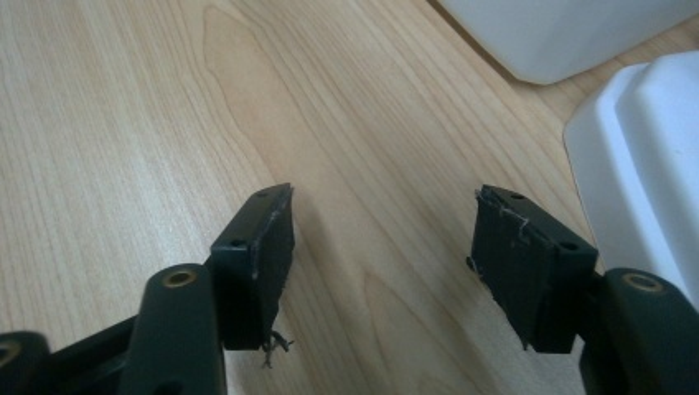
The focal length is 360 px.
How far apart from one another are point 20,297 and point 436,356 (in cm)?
12.0

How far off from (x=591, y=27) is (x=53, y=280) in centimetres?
17.2

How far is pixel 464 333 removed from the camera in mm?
99

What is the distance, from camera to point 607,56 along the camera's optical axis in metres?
0.12

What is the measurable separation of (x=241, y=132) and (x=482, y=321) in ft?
0.32

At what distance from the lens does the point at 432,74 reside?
0.13 metres

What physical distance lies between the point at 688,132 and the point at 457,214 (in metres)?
0.06

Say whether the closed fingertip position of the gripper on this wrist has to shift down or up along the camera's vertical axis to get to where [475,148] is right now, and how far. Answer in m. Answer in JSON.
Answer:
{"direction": "up", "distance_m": 0.023}

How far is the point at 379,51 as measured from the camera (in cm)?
13.8

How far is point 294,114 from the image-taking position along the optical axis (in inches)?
5.00

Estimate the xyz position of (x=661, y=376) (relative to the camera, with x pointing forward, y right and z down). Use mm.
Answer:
(45, 40, 23)

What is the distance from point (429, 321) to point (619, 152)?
0.237ft

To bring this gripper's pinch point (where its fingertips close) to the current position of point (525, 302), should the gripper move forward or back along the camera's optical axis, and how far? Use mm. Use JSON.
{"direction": "back", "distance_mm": 39}

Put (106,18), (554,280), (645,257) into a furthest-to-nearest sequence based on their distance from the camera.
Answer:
(106,18)
(645,257)
(554,280)

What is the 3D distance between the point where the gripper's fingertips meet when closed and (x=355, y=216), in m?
0.007

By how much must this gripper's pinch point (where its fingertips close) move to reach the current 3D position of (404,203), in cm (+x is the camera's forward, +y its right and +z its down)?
(0.2, 0.9, -0.5)

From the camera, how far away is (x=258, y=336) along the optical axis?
0.07 meters

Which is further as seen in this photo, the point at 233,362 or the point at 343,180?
the point at 343,180

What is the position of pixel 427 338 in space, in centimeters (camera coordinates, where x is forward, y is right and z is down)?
(9.9, 2.2, 3.9)

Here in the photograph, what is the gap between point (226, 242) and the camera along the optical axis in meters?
0.07

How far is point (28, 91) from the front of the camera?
131 millimetres

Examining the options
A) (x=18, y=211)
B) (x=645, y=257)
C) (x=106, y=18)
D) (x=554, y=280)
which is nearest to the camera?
(x=554, y=280)

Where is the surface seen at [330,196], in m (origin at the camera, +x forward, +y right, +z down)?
(0.115, -0.006, 0.000)

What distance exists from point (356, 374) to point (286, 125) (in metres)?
0.08

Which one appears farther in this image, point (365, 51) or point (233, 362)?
point (365, 51)

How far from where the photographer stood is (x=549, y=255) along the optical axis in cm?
6.6

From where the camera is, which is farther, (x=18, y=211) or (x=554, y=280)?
(x=18, y=211)
